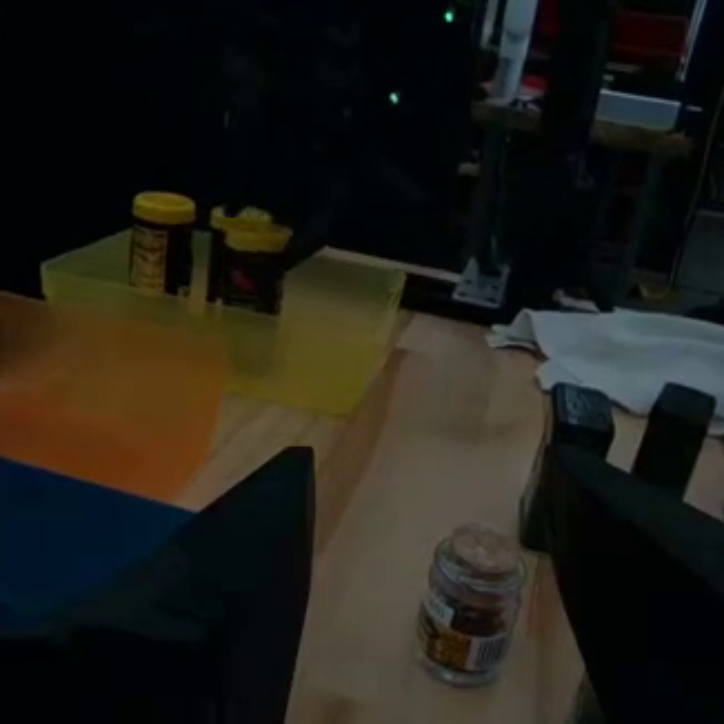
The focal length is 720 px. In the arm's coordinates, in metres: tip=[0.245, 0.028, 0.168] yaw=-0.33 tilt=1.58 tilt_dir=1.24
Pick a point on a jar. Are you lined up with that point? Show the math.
Jar: at (476, 574)
Spot straight below the gripper: below the image
Error right in the image ≈ 0.054 m
Error up in the image ≈ 0.157 m
Image right, in the arm's axes = (cos(yaw), sin(yaw)) = (cos(-0.33), sin(-0.33)) = (0.946, -0.324)
Image up, in the arm's axes = (-sin(yaw), cos(yaw)) = (0.324, 0.946)
Move = error right · image right + error up · image up = 0.054 · (0.946, -0.324) + 0.157 · (0.324, 0.946) = (0.102, 0.131) m
Goal = tip + move = (0.245, 0.028) + (0.102, 0.131) = (0.347, 0.159) m
Distance to move = √(0.102² + 0.131²) = 0.166 m
Lined up (within 0.02 m)? 0.166 ≥ 0.02, so no
